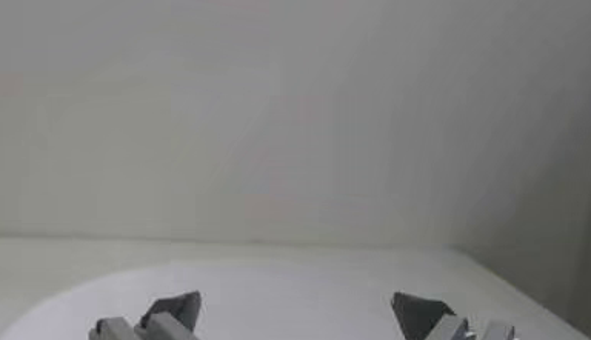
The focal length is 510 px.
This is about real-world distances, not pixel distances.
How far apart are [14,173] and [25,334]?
0.361m

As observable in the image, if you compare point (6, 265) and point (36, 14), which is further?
point (36, 14)

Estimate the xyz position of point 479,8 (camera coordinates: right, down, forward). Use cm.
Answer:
(22.9, -20.1, 64.2)

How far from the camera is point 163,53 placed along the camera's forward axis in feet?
2.011

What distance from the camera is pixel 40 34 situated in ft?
1.962

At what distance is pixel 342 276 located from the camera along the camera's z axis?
55.6cm

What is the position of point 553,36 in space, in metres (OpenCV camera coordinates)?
(0.328, -0.170, 0.659)

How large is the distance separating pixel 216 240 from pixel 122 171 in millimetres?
149

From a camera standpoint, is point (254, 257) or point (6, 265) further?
point (254, 257)

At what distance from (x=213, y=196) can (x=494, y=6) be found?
427 millimetres

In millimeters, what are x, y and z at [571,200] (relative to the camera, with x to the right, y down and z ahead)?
(377, 43, 701)

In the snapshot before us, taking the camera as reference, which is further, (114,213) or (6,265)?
(114,213)

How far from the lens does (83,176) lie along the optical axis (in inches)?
24.60

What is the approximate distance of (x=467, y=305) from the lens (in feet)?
1.625

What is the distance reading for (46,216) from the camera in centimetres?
62.7

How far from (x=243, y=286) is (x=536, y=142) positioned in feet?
1.463

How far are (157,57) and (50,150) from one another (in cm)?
17.8

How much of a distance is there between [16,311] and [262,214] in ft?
1.037

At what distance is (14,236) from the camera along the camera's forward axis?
62.1cm

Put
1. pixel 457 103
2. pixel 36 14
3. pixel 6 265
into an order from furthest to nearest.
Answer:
pixel 457 103 > pixel 36 14 > pixel 6 265

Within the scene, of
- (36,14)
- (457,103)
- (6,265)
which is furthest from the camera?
(457,103)

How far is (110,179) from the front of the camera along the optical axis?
0.629 m

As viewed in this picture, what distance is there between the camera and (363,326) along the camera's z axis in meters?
0.432
